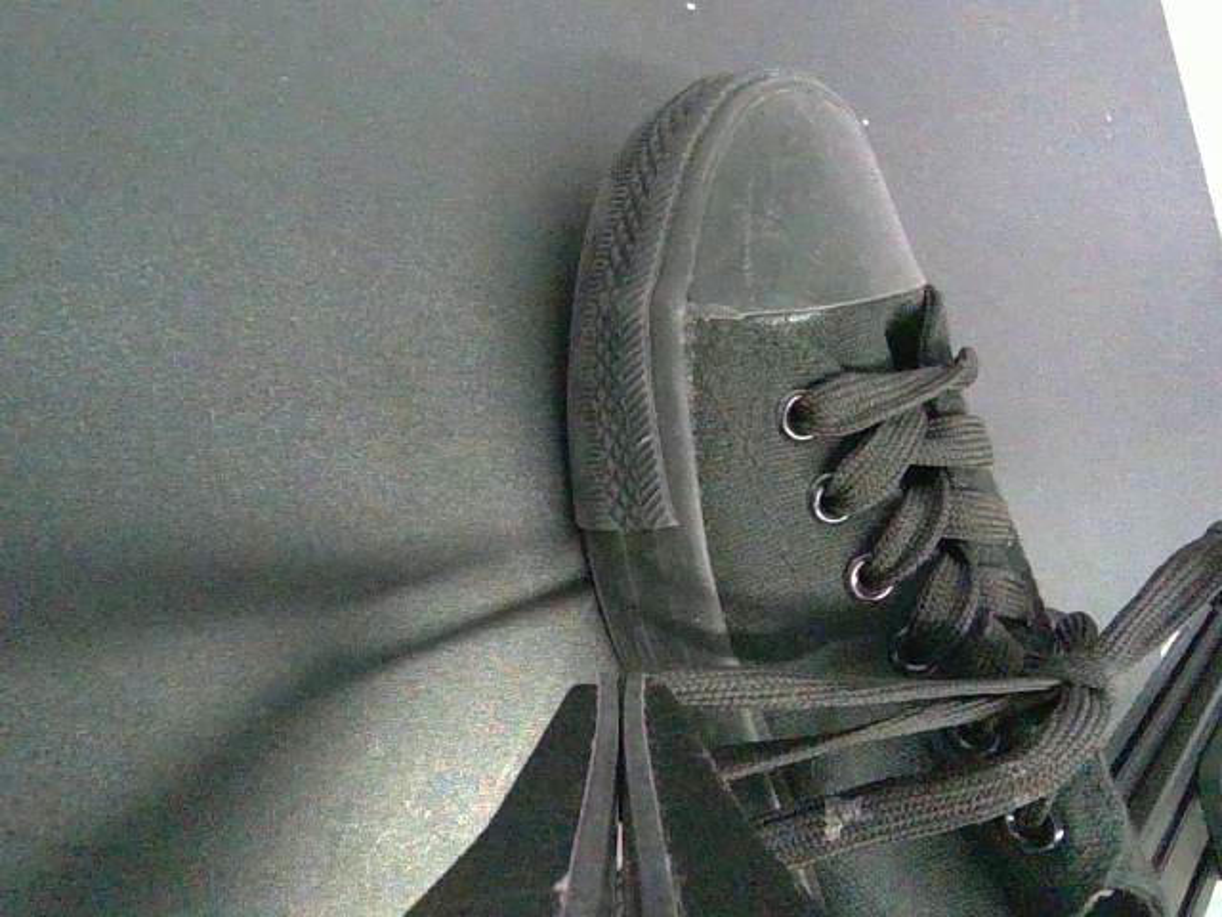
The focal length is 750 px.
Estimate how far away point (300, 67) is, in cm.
12.3
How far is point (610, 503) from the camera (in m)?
0.133
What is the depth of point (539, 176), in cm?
15.2
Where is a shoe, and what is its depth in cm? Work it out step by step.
Position in the image: (808, 562)
Edge pixels: (588, 235), (1142, 857)
Size in the image = √((1142 − 588)² + (857 − 235)²) = 833 px
Actual size ≈ 14.7 cm
Distance from the camera = focal length × actual size ÷ size in the image = 750 × 14.7 ÷ 833 = 13.2 cm
